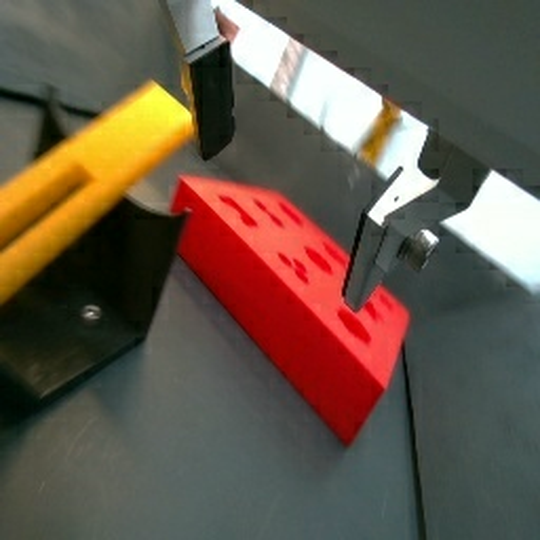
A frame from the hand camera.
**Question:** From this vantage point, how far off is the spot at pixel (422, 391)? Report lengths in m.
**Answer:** Approximately 0.370 m.

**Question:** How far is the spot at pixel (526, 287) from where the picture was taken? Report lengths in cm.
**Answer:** Estimated at 50.3 cm.

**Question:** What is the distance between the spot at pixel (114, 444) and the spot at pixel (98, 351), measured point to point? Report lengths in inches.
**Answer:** It's about 1.7 in.

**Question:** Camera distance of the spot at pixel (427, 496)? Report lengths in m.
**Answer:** It's about 0.247 m away.

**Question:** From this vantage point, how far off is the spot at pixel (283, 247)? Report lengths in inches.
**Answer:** It's about 13.2 in away.

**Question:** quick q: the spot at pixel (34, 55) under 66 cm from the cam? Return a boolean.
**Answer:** True

